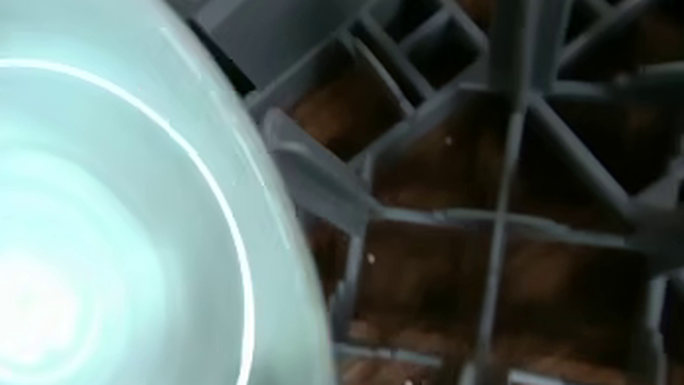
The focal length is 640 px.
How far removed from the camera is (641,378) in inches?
6.47

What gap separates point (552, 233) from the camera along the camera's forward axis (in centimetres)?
17.5

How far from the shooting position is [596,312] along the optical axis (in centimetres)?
16.9

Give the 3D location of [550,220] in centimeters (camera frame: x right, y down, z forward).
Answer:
(5.4, 0.8, 17.5)

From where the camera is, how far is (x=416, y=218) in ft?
0.601

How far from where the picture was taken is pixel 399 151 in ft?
0.612

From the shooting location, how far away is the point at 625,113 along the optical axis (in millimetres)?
174

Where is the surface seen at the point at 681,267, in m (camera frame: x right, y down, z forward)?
(0.081, 0.019, 0.164)

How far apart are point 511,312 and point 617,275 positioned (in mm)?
27

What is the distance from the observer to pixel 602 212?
0.172 meters

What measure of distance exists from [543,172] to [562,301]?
3.4 centimetres

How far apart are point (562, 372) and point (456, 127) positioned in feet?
0.232

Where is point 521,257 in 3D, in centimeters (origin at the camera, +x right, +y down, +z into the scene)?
(4.7, 1.8, 17.5)

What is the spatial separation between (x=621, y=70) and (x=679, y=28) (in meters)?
0.016

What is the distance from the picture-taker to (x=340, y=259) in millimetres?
185

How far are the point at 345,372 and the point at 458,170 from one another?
6.4 cm

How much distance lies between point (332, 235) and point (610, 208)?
0.073 metres

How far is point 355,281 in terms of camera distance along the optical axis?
0.183m
